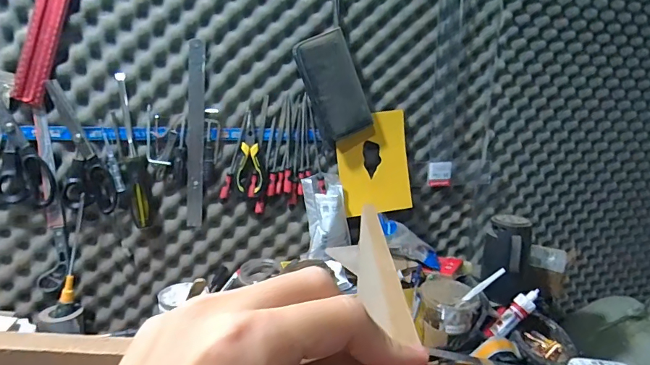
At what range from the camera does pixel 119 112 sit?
2.203ft

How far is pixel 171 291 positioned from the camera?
65.1 cm

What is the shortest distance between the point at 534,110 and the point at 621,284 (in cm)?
59.7

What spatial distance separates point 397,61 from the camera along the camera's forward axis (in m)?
0.790

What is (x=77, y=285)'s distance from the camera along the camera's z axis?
710 mm

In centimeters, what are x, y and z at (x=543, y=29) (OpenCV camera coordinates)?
(45.6, -32.0, 85.8)

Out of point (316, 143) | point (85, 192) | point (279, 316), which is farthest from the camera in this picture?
point (316, 143)

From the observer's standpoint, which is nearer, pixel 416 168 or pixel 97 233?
pixel 97 233

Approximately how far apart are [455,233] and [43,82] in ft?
2.737

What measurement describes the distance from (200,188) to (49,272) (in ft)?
0.945

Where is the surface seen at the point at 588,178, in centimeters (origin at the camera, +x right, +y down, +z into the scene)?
(64.8, -1.1, 101.0)

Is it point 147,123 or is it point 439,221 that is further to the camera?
point 439,221

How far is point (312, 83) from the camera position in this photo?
719 millimetres

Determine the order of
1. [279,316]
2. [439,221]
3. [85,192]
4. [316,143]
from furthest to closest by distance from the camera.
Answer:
[439,221] > [316,143] > [85,192] > [279,316]

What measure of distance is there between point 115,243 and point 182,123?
0.246 metres

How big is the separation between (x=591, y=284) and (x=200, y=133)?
41.80 inches

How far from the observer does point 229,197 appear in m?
0.751

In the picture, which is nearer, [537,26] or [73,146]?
[73,146]

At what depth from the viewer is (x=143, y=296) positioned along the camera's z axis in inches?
29.60

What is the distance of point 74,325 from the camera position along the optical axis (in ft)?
2.160

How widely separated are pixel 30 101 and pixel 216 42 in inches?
12.03

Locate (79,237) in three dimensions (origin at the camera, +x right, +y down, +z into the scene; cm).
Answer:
(-41.5, 9.3, 67.9)

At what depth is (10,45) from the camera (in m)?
0.615
